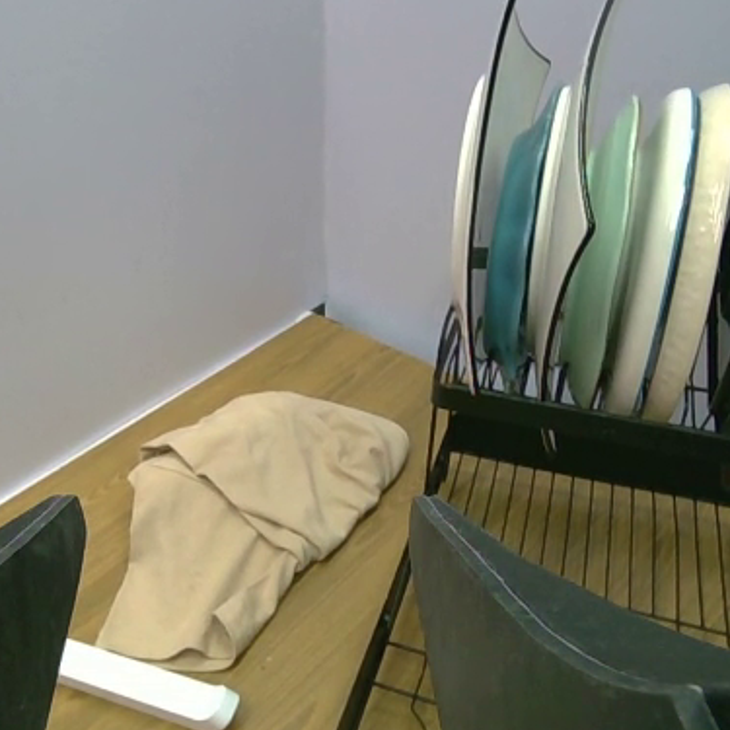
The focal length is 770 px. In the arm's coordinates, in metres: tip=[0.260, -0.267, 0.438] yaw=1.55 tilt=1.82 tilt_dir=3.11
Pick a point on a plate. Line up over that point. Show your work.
Plate: pixel (592, 287)
Going straight down, the gripper lands: below the picture
Error right in the picture ~ 0.171 m
Error up in the picture ~ 0.260 m
Picture right, in the arm's axes = (cos(yaw), sin(yaw)) = (cos(1.55), sin(1.55)) = (0.021, 1.000)
Picture up, in the arm's axes = (-sin(yaw), cos(yaw)) = (-1.000, 0.021)
Move = error right * picture right + error up * picture up = 0.171 * (0.021, 1.000) + 0.260 * (-1.000, 0.021) = (-0.256, 0.176) m
Target = tip + move = (0.260, -0.267) + (-0.256, 0.176) = (0.004, -0.091) m
Distance to move = sqrt((-0.256)**2 + 0.176**2) = 0.311 m
Lined up already (within 0.02 m)? 0.311 >= 0.02, so no
